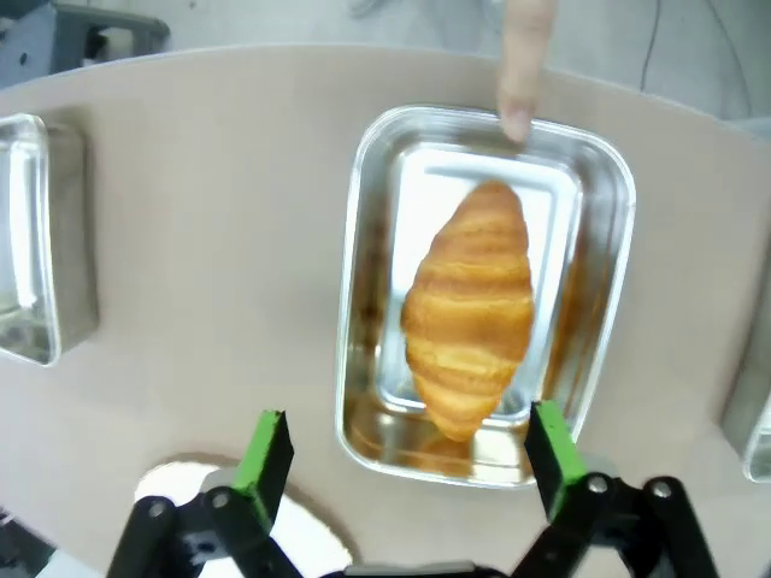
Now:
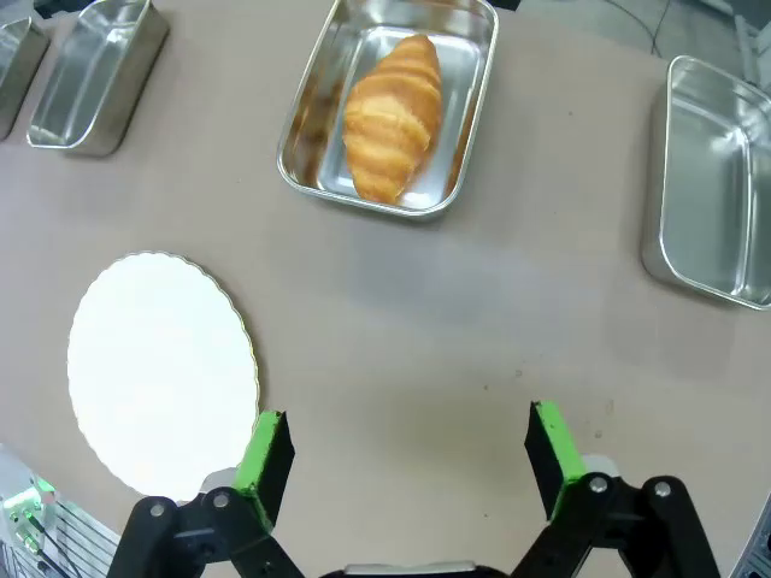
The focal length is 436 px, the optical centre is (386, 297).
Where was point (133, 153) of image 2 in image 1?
[116, 332]
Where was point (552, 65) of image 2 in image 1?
[671, 194]
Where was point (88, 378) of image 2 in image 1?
hidden
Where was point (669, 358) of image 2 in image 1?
[723, 489]
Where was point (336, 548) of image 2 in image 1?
out of view
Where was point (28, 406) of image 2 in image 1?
[107, 547]
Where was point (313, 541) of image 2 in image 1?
out of view
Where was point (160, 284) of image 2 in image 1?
hidden
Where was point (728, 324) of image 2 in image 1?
out of view
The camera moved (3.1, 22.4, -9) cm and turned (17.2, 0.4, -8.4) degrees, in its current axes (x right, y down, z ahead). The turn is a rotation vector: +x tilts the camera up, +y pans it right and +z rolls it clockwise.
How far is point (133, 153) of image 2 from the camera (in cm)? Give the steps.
Match in image 1: (116, 332)
Lens distortion: too large to triangulate
Depth: about 36.5 cm
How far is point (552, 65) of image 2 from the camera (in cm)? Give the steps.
Match in image 1: (671, 194)
Lens distortion: too large to triangulate
Depth: about 31.1 cm
